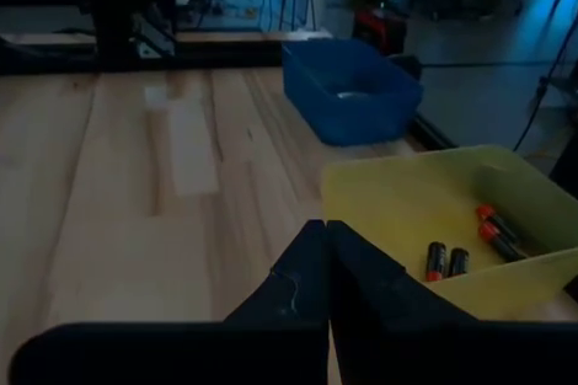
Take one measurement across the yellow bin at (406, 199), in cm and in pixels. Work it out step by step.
True span ≈ 16.2 cm
Edge pixels: (380, 158), (565, 284)
Apparent span = √((565 − 380)² + (284 − 158)²) = 224 px
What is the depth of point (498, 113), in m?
2.39
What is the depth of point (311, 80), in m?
0.46
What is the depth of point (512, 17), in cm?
416.4
